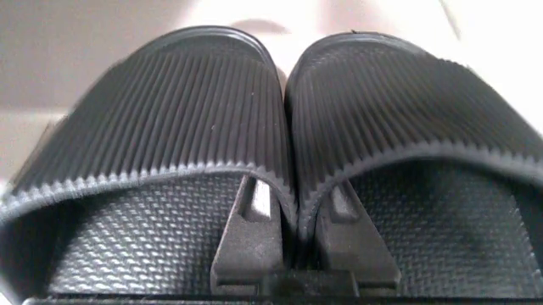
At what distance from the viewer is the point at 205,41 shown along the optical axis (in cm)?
17.1

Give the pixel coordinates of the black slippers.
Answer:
(203,110)
